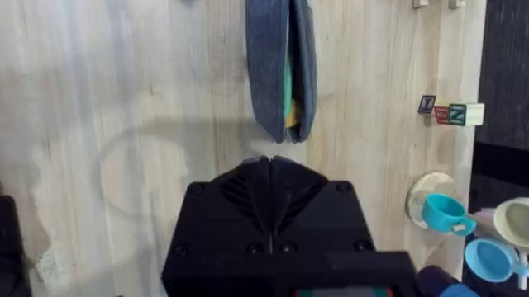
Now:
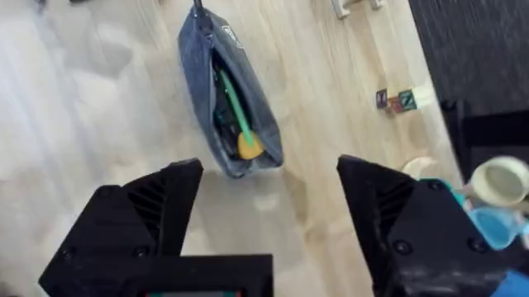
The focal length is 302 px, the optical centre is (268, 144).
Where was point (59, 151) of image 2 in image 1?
[90, 60]
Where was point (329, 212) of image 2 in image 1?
hidden
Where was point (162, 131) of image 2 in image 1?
[202, 71]
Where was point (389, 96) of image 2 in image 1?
[437, 104]
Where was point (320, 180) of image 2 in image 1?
[341, 166]
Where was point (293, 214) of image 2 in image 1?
hidden
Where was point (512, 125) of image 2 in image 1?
[511, 162]
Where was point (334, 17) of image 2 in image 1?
[409, 4]
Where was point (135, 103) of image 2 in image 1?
[183, 33]
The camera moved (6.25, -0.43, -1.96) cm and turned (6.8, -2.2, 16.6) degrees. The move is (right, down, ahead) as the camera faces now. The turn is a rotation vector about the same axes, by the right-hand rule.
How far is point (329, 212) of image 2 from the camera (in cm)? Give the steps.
Match in image 1: hidden, so can't triangulate
Estimated depth ≈ 48.4 cm
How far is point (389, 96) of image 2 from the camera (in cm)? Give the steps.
Match in image 1: (437, 104)
Lens distortion: small
With the camera's turn undone = (437, 104) rotated by (-6.8, 2.2, -16.6) degrees = (436, 91)
Shift in x = 436 − 389 = 47 px
Pixels from centre = 436 − 268 = 168 px
Depth = (focal length × move right − pixels from centre × move ahead) ÷ shift = (302 × 6.25 − 168 × (-1.96)) ÷ 47 = (1887.5 − (-329.28)) ÷ 47 = 2216.78 ÷ 47 = 47.2 cm
